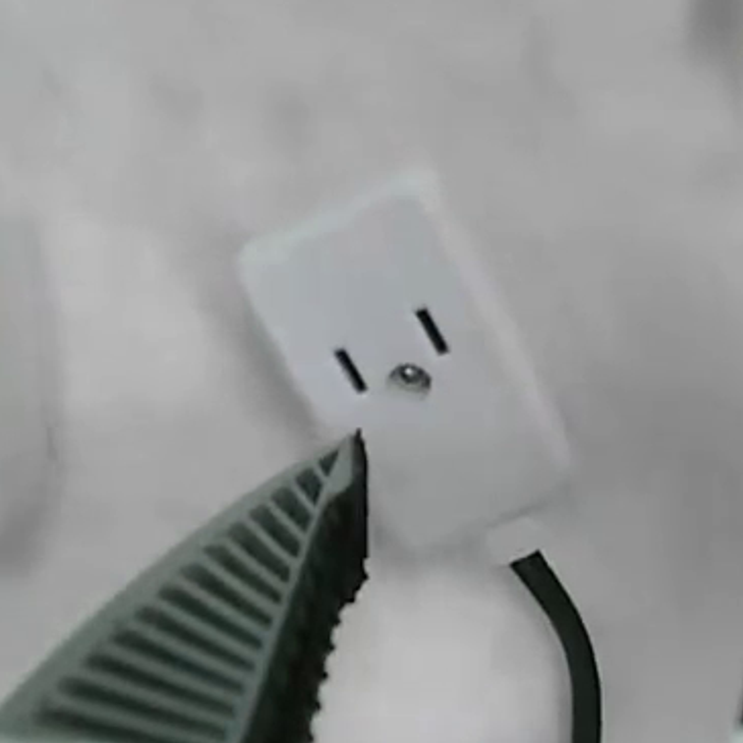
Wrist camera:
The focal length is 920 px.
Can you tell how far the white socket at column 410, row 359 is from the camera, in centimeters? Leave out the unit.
12.6

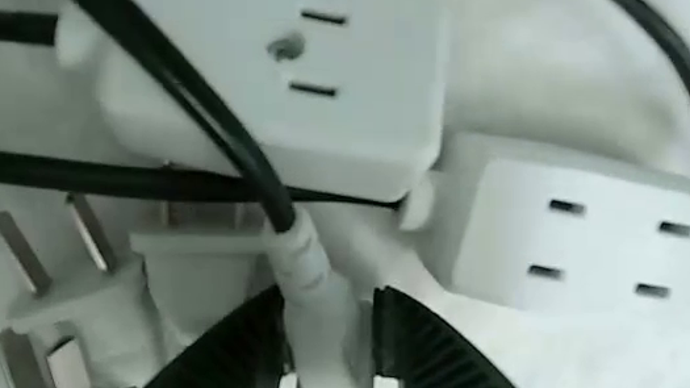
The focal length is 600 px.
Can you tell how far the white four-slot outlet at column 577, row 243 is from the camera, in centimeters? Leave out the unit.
10.8

